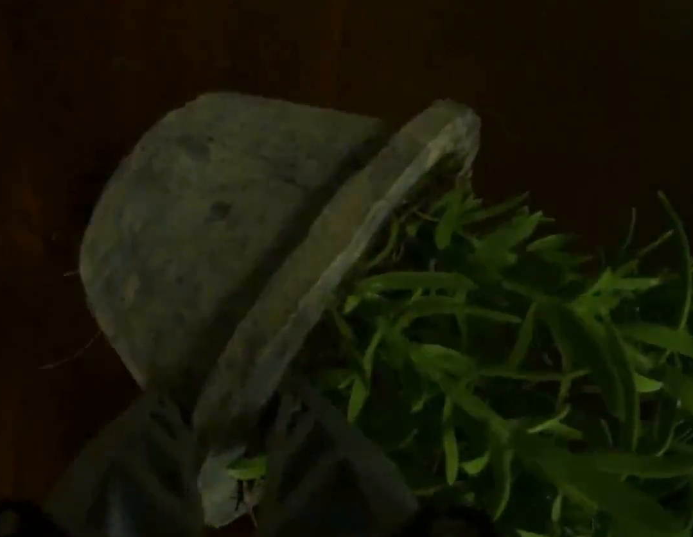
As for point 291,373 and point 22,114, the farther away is point 22,114.
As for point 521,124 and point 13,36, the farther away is point 521,124.
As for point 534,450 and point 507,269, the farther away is point 507,269.
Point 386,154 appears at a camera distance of 11cm.
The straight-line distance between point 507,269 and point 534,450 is 3cm.
